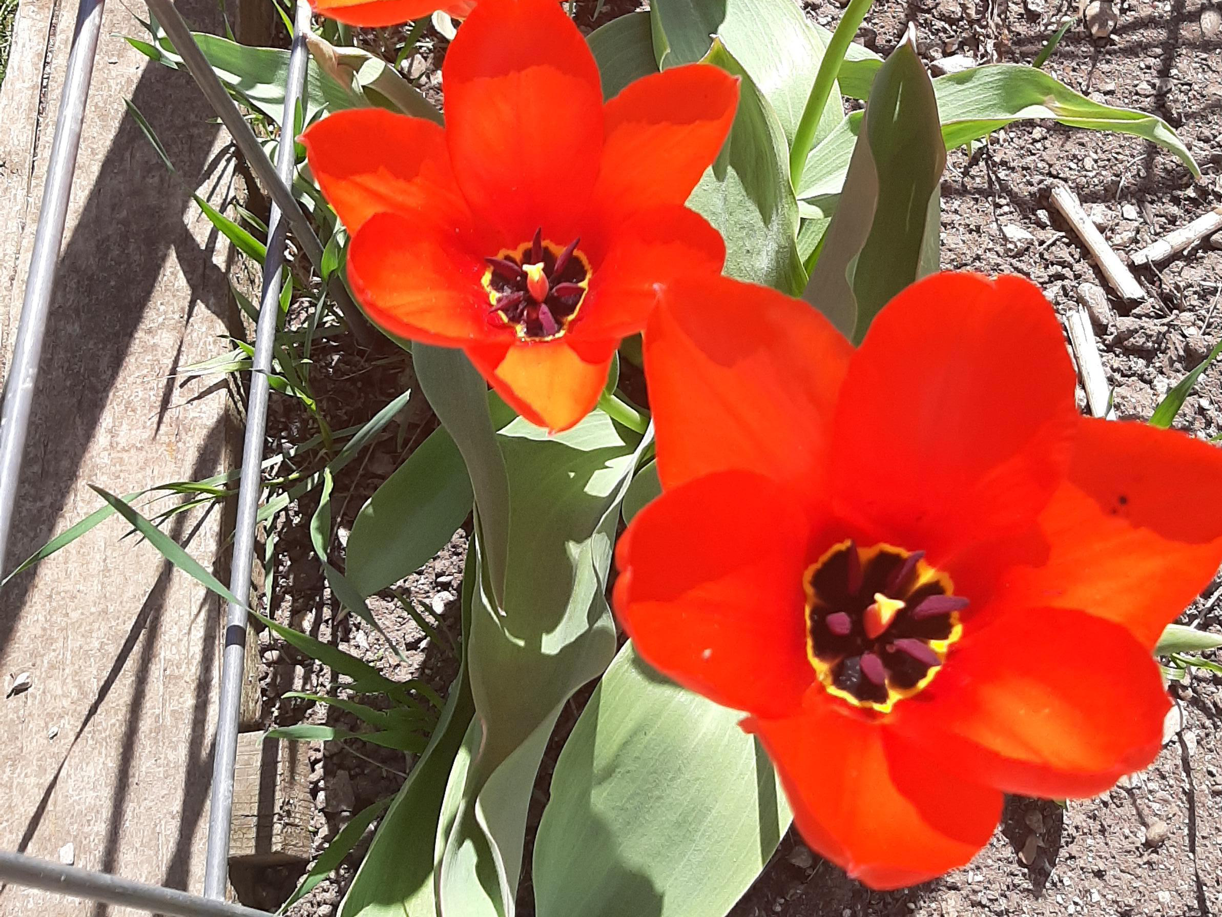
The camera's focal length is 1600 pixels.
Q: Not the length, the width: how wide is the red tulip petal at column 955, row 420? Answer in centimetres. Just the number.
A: 5
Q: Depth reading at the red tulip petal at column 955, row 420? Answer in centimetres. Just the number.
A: 28
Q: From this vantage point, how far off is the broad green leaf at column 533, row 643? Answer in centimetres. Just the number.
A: 36
